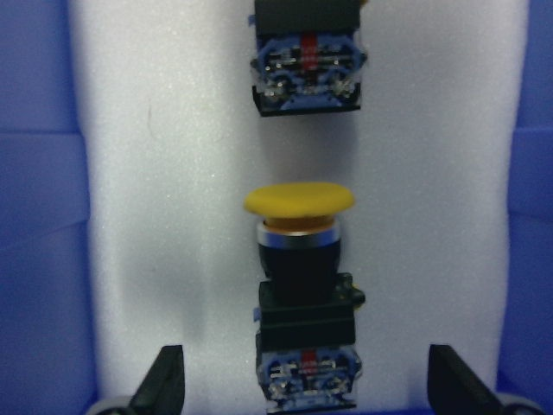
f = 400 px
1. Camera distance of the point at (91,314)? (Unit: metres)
Roughly 0.163 metres from the viewpoint.
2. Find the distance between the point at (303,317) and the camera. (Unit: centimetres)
13.8 centimetres from the camera.
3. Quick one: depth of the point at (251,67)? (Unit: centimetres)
Roughly 12.7 centimetres.
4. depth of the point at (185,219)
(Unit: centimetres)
I'd estimate 16.1 centimetres.
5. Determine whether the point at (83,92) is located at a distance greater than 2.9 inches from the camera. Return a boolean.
true
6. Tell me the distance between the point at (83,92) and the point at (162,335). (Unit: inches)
It's about 4.0 inches.
